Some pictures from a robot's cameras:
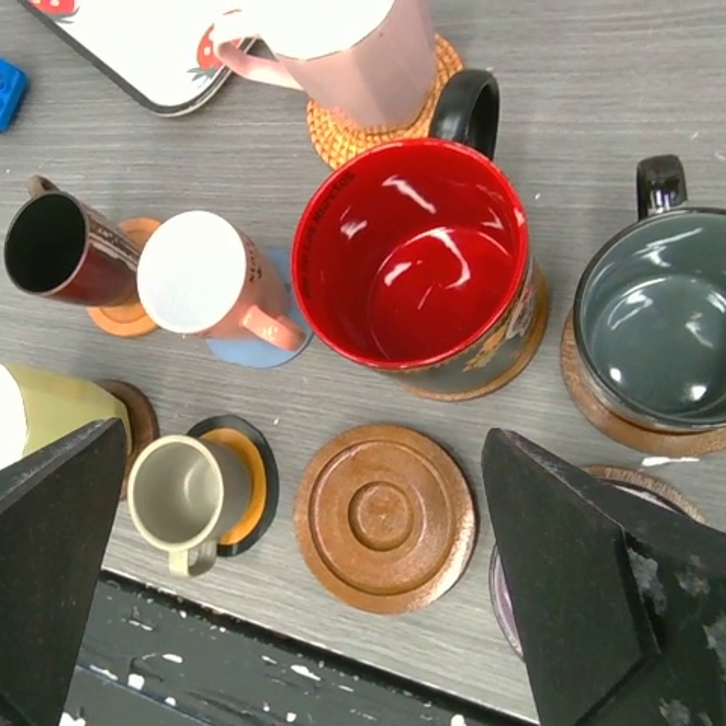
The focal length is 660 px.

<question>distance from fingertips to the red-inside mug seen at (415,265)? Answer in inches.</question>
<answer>10.1 inches</answer>
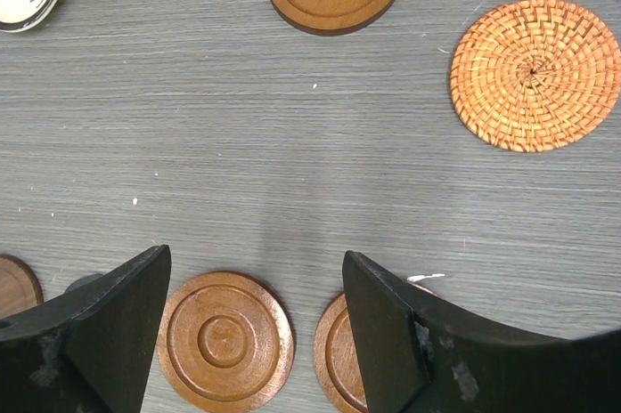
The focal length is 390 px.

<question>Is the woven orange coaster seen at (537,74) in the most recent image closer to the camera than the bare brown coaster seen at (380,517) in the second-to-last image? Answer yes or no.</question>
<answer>Yes</answer>
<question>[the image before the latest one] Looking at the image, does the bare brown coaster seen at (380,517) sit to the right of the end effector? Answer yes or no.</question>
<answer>Yes</answer>
